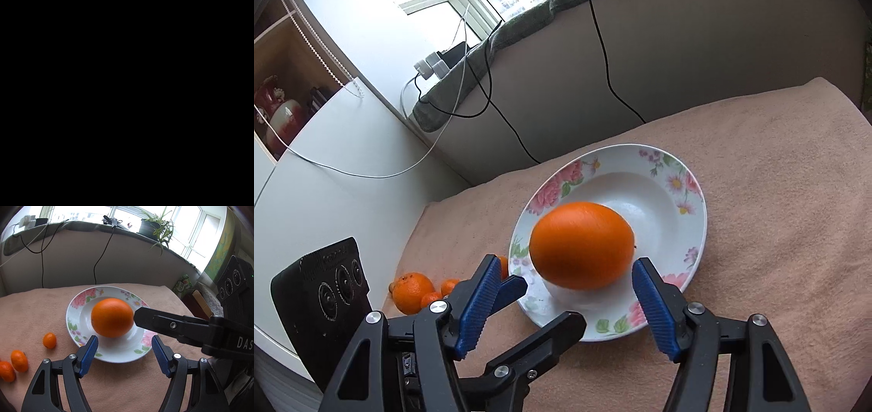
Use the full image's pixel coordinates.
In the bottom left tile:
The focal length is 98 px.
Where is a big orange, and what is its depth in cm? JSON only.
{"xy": [112, 317], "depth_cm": 13.2}
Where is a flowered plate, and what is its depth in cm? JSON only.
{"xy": [74, 307], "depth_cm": 17.0}
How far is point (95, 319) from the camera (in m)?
0.135
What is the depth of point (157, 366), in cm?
16.0
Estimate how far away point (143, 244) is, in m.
0.385
